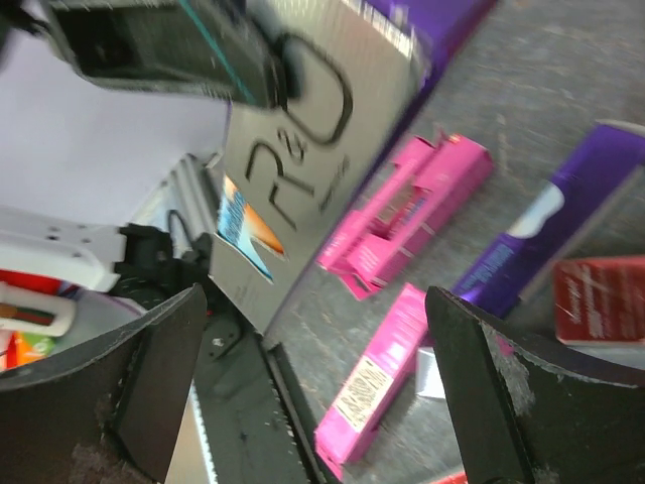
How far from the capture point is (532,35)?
0.39 metres

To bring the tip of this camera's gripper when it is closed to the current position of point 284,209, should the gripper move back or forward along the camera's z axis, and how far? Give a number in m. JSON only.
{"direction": "back", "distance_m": 0.021}

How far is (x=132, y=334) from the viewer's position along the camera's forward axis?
3.84 inches

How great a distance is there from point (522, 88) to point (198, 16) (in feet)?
1.23

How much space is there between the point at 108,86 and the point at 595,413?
5.98 inches

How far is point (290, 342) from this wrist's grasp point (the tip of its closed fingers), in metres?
0.31

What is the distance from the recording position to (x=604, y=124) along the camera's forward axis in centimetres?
27.9

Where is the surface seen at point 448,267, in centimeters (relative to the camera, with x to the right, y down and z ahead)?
(11.9, 2.3, 36.2)

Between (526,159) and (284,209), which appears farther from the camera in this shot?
(526,159)

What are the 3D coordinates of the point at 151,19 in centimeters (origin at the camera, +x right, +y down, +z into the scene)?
(-4.8, -6.3, 11.0)

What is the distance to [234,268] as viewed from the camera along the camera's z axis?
7.54 inches

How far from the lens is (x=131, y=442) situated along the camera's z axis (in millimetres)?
91

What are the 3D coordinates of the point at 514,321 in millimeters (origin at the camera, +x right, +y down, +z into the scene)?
(156, 63, 314)

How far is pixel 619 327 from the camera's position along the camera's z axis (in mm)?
241

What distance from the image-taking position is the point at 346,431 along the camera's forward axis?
33.3cm

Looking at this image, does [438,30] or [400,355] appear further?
[400,355]

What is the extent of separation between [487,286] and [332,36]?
0.25 meters

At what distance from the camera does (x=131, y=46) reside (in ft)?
0.41

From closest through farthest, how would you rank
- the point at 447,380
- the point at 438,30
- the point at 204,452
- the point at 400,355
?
the point at 438,30 → the point at 447,380 → the point at 400,355 → the point at 204,452

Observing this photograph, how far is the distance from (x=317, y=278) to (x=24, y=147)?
1.746 feet

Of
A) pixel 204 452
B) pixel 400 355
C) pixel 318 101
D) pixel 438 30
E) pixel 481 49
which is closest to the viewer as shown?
pixel 438 30

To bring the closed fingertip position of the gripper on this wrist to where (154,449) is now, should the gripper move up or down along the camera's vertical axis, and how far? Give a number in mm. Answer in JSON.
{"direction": "down", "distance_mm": 34}

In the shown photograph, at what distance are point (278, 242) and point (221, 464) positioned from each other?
40.1cm

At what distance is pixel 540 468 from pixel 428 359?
23.4 cm

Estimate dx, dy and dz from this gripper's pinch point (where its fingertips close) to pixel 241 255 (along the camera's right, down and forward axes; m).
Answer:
(-0.034, -0.015, 0.028)

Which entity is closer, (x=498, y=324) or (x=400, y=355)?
(x=498, y=324)

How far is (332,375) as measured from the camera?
1.308 ft
